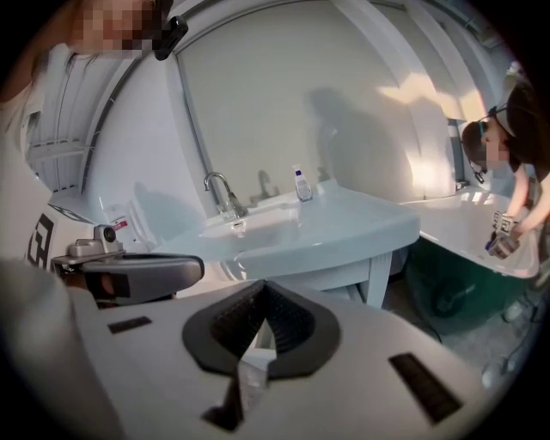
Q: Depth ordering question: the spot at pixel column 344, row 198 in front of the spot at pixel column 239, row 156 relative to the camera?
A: yep
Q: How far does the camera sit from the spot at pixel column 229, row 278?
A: 22.7cm
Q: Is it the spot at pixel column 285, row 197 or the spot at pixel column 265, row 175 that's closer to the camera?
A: the spot at pixel column 285, row 197
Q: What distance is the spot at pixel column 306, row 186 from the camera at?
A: 51.9cm
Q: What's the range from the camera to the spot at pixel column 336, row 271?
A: 22.7cm
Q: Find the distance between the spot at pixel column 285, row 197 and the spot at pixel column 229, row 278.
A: 47.9cm
